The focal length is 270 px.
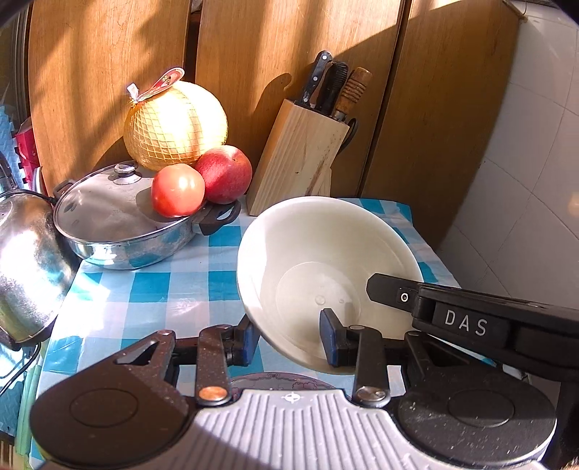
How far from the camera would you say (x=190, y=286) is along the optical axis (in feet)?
1.144

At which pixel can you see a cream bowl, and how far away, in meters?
(318,253), 0.170 meters

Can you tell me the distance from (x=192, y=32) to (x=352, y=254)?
0.461 meters

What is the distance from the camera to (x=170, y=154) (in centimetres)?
32.4

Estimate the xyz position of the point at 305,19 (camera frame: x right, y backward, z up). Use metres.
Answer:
(0.025, -0.339, 0.404)

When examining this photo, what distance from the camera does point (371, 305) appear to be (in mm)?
163

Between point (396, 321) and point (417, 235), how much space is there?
18.53 inches

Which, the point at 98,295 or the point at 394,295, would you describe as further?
the point at 98,295

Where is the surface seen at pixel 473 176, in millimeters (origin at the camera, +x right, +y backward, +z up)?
(538, -644, 222)

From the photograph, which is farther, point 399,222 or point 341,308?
point 399,222

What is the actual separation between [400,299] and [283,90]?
44.2cm

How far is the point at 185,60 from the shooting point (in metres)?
0.359

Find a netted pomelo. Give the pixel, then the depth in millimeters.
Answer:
(176,127), 300 millimeters

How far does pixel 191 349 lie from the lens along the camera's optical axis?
0.295ft

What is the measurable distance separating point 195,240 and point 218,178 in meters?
0.132

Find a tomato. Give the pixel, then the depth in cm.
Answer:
[177, 190], 28.6 cm

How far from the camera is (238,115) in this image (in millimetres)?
446

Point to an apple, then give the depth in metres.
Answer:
(224, 174), 0.337 metres

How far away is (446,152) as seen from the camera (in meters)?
0.573

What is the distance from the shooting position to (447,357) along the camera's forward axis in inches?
2.93

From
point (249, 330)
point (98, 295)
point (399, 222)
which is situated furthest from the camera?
point (399, 222)

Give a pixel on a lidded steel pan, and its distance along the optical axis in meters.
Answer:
(109, 213), 0.291 meters
